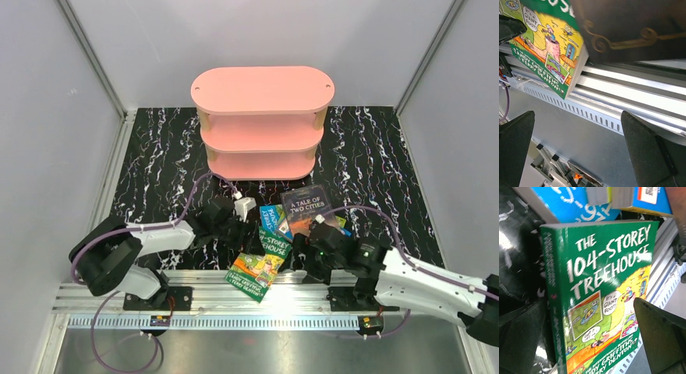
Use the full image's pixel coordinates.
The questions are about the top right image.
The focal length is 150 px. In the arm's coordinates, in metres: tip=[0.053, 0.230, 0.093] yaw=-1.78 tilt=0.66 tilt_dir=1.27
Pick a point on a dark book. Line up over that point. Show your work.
Dark book: at (636, 27)
Spot straight below the gripper: (617, 73)
Offset right in the image ≈ 0.036 m
Offset up in the image ≈ 0.096 m
Image right, in the arm's axes = (cos(yaw), sin(yaw)) = (cos(-1.78), sin(-1.78)) = (-0.208, -0.978)
Image up, in the arm's axes = (-sin(yaw), cos(yaw)) = (0.978, -0.208)
Move = offset right · image right + offset up · image up = 0.036 · (-0.208, -0.978) + 0.096 · (0.978, -0.208) = (0.086, -0.055) m
New position = tip + move = (0.053, 0.230) + (0.086, -0.055) = (0.139, 0.175) m
Distance to move = √(0.086² + (-0.055)²) = 0.102 m
Lined up before the move (within 0.02 m)? 0.102 ≥ 0.02, so no
